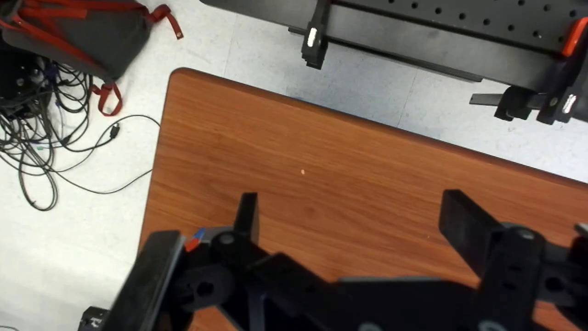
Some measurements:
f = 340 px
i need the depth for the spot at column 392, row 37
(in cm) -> 40.8 cm.
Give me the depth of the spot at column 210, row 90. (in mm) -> 408 mm.
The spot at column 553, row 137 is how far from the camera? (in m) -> 0.991 m.
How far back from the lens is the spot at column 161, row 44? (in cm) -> 110.8 cm.
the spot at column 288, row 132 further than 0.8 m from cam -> No.
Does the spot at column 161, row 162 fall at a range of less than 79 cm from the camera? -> Yes.
